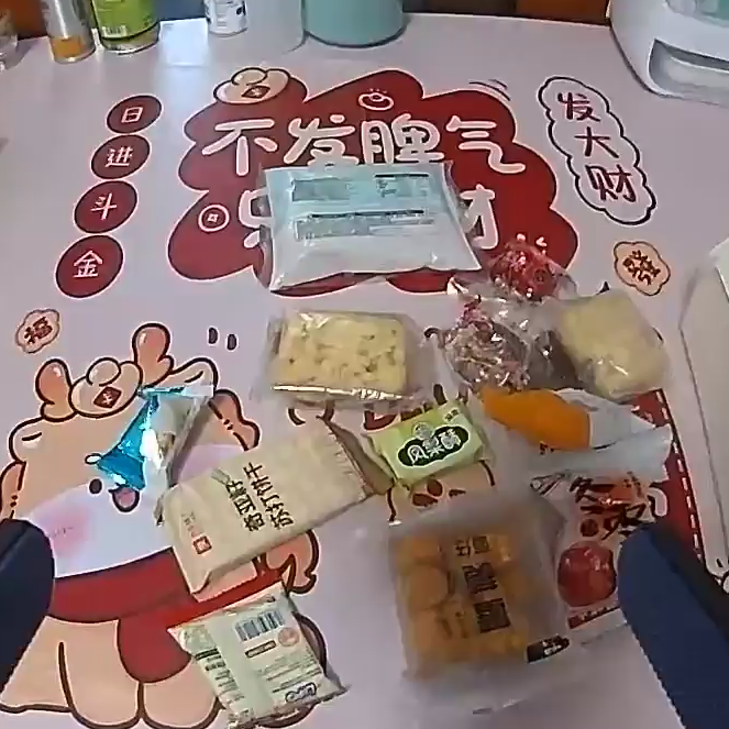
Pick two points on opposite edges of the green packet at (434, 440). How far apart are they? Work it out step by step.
Real size: about 6.2 cm
Opposite edges: (381, 460), (476, 425)
Size in pixels = sqrt((476 - 381)^2 + (460 - 425)^2) = 101 px
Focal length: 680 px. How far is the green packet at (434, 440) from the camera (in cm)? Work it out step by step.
Depth = focal length * real size / size in pixels = 680 * 6.2 / 101 = 41.7 cm
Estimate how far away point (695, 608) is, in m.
0.081
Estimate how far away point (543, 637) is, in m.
0.302
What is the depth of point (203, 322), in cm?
47.1
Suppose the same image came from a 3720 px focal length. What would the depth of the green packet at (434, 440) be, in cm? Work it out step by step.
Depth = focal length * real size / size in pixels = 3720 * 6.2 / 101 = 228.4 cm
